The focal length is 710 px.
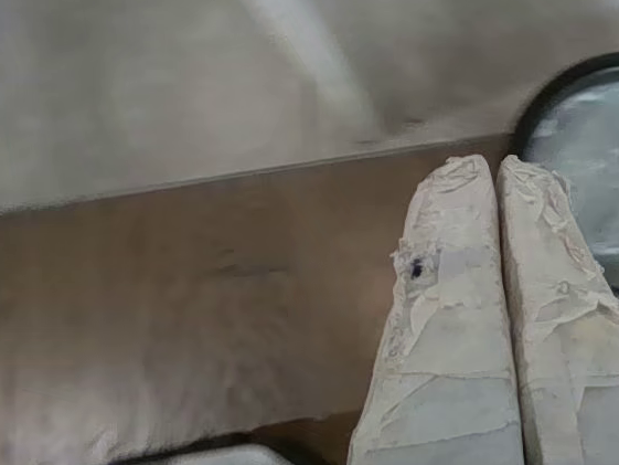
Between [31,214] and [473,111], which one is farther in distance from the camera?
[31,214]

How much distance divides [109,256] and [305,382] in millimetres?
320

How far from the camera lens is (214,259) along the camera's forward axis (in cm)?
96.2

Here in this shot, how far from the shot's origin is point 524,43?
0.89 meters

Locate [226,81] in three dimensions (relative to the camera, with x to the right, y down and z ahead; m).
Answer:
(-0.109, -0.207, 1.004)

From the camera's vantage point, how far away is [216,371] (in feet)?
3.07

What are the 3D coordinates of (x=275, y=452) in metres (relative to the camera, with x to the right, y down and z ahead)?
(-0.027, 0.194, 0.641)

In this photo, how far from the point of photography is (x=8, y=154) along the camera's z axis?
108.4cm

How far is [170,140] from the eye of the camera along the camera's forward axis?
3.320 ft

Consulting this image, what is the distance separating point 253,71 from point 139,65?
0.17 metres

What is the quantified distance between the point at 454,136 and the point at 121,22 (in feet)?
1.69

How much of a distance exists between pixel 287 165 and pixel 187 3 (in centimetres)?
29.2

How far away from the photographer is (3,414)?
101.0cm

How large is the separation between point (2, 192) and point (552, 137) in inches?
31.78

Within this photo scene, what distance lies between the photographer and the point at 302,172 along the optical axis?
947 mm

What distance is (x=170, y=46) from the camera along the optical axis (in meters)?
1.04

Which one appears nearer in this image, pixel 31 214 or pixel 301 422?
pixel 301 422

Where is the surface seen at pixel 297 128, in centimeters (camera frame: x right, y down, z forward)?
(-1.2, -13.8, 96.0)

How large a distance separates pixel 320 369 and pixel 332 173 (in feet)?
0.82

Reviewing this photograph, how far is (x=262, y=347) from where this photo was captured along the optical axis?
922mm
